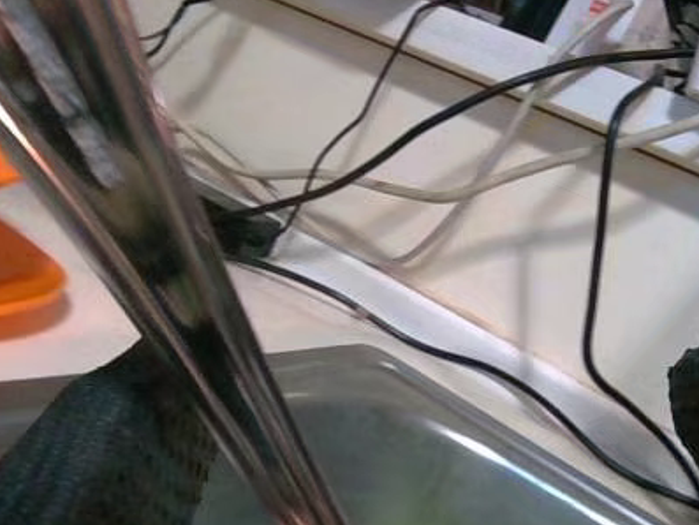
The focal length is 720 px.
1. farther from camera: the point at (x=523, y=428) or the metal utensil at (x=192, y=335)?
the point at (x=523, y=428)
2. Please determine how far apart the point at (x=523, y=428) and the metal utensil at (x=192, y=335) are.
411 mm
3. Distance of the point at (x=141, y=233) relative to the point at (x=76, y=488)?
24 mm
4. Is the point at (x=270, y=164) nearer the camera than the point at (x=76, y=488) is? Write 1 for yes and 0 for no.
0
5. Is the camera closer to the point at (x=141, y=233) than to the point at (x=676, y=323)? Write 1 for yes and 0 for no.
1
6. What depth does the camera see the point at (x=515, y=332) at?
505 mm
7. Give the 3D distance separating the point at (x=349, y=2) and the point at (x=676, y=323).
339 mm
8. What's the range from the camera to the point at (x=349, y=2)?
553 mm
